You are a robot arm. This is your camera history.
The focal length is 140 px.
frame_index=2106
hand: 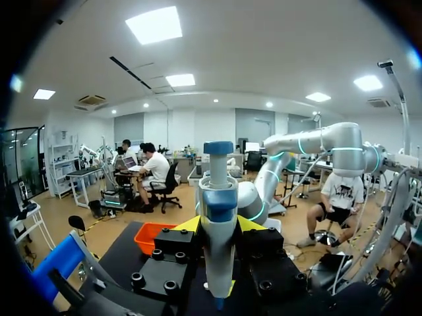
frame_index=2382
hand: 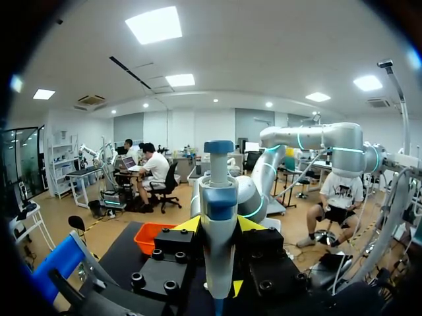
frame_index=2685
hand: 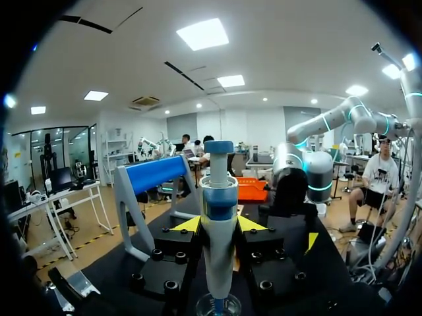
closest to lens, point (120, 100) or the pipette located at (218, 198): pipette located at (218, 198)
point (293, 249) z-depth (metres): 0.32
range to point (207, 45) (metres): 1.50
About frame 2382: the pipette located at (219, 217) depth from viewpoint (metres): 0.08
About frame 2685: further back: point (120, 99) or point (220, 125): point (220, 125)
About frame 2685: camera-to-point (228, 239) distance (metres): 0.09
